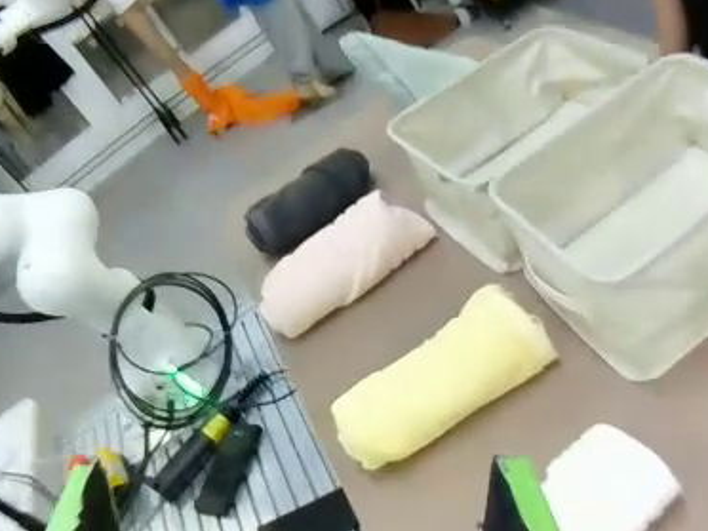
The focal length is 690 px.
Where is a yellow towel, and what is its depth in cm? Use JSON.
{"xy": [493, 347], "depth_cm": 62.9}
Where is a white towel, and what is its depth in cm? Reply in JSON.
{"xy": [608, 486], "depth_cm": 46.3}
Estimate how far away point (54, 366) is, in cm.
304.7
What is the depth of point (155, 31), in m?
3.569
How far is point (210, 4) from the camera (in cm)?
405.7
